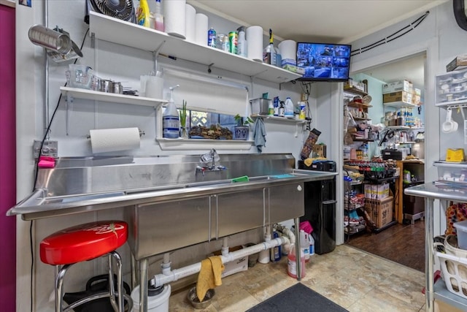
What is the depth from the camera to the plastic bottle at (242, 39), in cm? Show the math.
Edge pixels: (241, 26), (241, 56)
Actual size across the line of sight ≈ 29.0 cm
Apparent size = 56 − 26 = 30 px
Focal length ≈ 220 px
Distance = focal length × actual size ÷ apparent size = 220 × 29.0 ÷ 30 = 212.7 cm
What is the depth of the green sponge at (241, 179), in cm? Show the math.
Edge pixels: (231, 180), (249, 178)
Actual size across the line of sight ≈ 15.6 cm
Apparent size = √((249 − 231)² + (180 − 178)²) = 18 px
Distance = focal length × actual size ÷ apparent size = 220 × 15.6 ÷ 18 = 190.7 cm
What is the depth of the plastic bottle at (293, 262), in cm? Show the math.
Edge pixels: (294, 246), (294, 278)
Actual size across the line of sight ≈ 31.4 cm
Apparent size = 278 − 246 = 32 px
Distance = focal length × actual size ÷ apparent size = 220 × 31.4 ÷ 32 = 215.9 cm
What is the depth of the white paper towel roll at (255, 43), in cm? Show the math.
Edge pixels: (254, 25), (254, 60)
Actual size across the line of sight ≈ 33.8 cm
Apparent size = 60 − 25 = 35 px
Distance = focal length × actual size ÷ apparent size = 220 × 33.8 ÷ 35 = 212.5 cm
